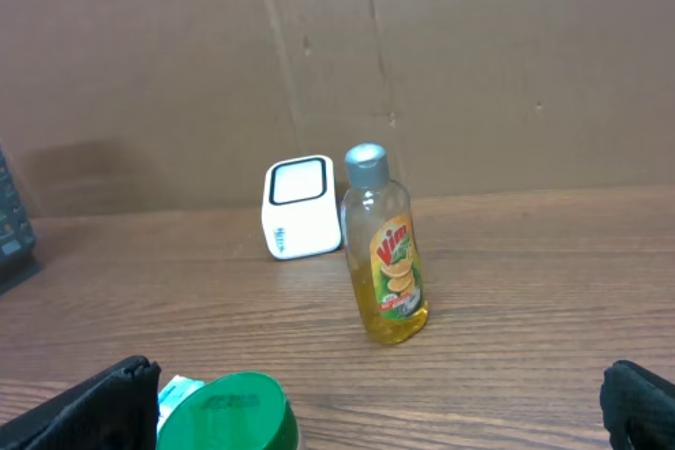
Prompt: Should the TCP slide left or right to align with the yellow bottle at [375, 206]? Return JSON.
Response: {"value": "left"}

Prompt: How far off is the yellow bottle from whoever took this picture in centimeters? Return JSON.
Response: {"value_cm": 33.0}

